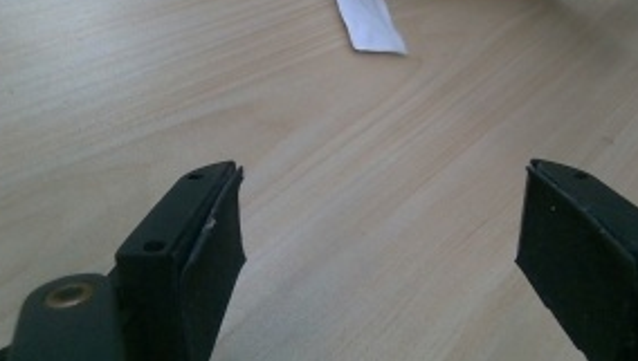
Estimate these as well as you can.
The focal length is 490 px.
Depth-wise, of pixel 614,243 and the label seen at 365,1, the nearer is pixel 614,243.
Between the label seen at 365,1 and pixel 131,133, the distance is 14.2 centimeters.
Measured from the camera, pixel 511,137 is 20.9 centimeters away.
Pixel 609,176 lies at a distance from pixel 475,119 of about 6.3 centimeters.
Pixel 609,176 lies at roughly 20.6 centimeters from the camera.
